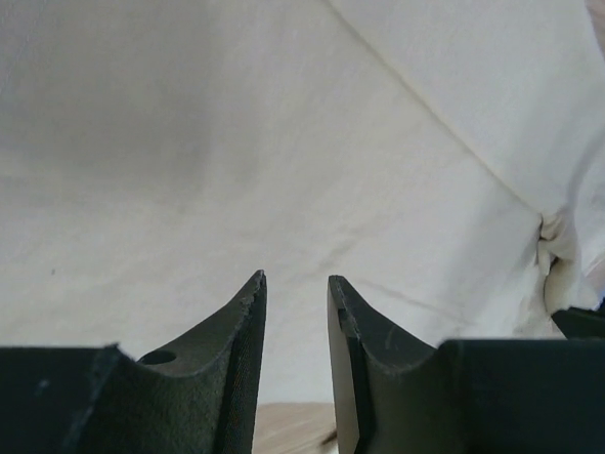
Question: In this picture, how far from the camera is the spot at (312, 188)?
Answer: 21.8 cm

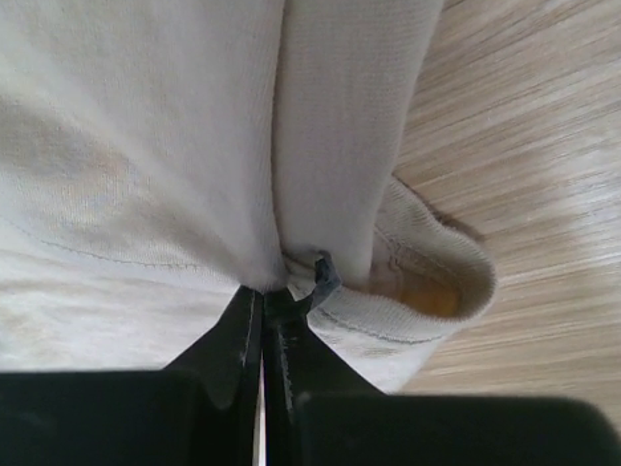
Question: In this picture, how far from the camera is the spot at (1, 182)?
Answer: 13.5 cm

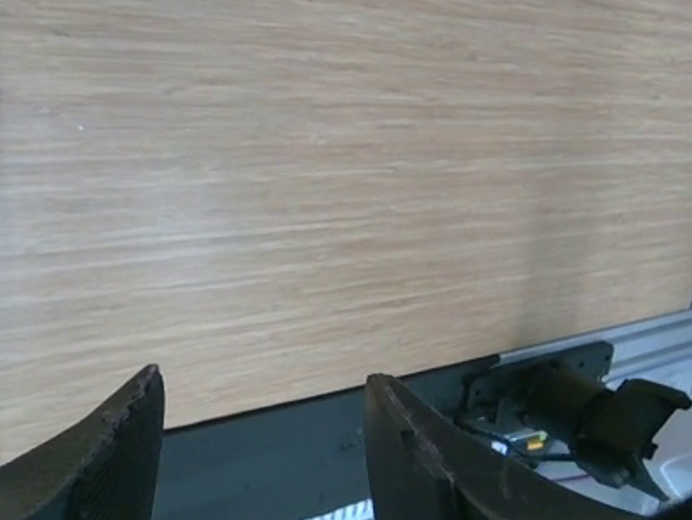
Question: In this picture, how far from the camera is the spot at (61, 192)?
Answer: 36.1 cm

